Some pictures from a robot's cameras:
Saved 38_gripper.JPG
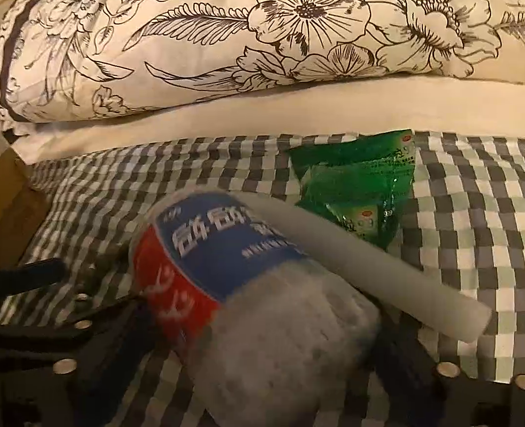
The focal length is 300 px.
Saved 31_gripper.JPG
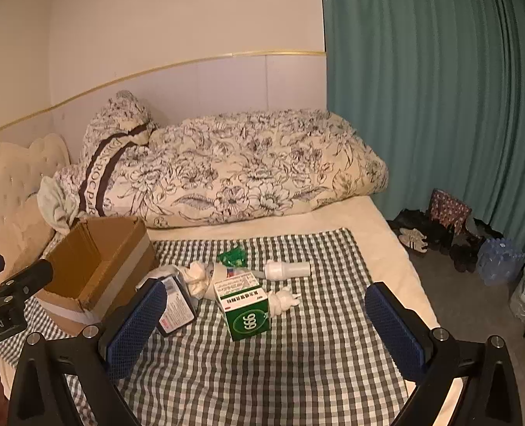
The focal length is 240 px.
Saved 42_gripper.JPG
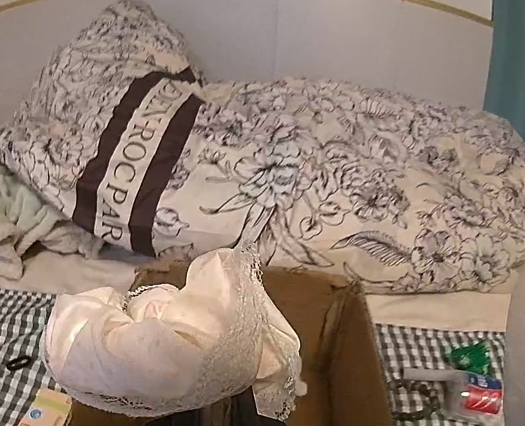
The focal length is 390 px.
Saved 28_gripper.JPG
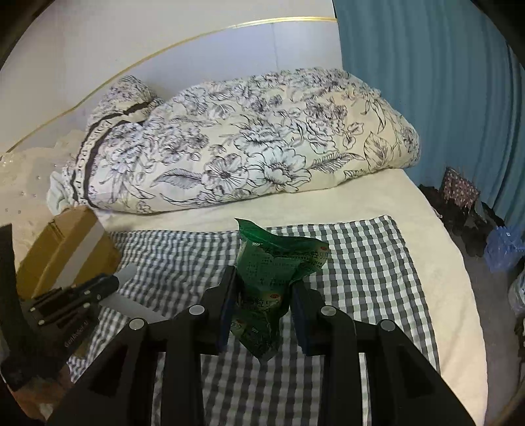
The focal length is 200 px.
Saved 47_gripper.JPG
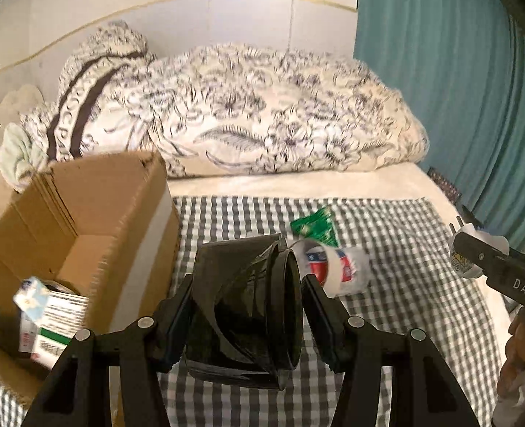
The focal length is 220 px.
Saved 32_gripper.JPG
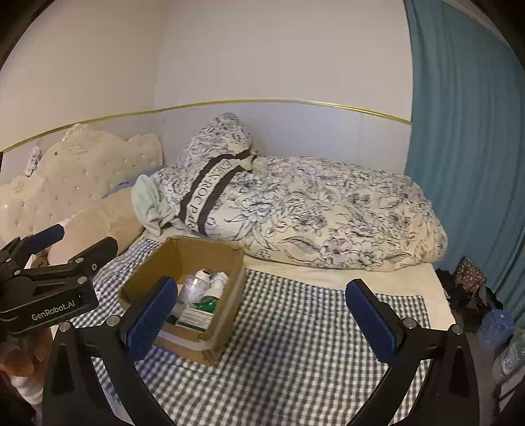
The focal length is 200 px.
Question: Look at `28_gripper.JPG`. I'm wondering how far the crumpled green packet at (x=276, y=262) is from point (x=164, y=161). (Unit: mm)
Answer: 427 millimeters.

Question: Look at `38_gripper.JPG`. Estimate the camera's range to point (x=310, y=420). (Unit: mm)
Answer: 97 millimeters.

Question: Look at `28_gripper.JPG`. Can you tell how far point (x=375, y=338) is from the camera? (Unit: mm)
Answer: 56 millimeters.

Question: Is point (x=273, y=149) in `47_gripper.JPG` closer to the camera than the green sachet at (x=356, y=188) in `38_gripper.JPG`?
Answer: No.

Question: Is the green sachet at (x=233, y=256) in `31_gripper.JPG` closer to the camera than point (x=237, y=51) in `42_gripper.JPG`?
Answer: Yes.

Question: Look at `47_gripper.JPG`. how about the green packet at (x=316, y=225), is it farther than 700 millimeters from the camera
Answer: No.

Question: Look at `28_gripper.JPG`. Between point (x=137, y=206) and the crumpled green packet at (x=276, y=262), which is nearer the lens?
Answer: The crumpled green packet at (x=276, y=262).

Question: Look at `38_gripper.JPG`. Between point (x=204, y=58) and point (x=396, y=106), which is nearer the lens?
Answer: Point (x=396, y=106).

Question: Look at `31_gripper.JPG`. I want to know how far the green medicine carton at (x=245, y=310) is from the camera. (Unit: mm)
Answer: 364 millimeters.

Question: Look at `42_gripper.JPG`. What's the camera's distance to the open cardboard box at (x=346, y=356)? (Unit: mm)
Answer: 372 millimeters.

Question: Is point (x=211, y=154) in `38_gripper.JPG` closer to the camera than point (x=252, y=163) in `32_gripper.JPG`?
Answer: Yes.

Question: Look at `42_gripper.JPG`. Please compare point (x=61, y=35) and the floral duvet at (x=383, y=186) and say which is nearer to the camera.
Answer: The floral duvet at (x=383, y=186).

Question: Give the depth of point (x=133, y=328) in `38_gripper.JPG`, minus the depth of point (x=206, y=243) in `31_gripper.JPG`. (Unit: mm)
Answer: -568 millimeters.

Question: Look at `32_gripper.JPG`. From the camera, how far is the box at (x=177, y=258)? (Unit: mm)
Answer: 571 millimeters.

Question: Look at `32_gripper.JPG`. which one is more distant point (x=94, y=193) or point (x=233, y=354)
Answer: Point (x=94, y=193).

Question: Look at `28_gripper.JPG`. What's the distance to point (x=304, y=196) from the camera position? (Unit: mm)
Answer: 436 millimeters.

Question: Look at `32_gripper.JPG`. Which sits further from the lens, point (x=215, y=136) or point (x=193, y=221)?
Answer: Point (x=215, y=136).

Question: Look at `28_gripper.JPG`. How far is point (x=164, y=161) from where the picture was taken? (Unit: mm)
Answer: 424 millimeters.

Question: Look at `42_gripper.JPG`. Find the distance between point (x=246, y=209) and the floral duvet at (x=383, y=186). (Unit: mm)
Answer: 237 millimeters.

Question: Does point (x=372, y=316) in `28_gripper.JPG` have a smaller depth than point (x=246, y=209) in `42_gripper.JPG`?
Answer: Yes.

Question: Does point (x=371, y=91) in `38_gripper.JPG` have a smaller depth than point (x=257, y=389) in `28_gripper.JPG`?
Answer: No.

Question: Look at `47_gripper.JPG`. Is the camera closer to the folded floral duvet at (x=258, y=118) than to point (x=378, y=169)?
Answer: Yes.

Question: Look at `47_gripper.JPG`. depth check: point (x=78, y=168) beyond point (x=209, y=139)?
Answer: No.

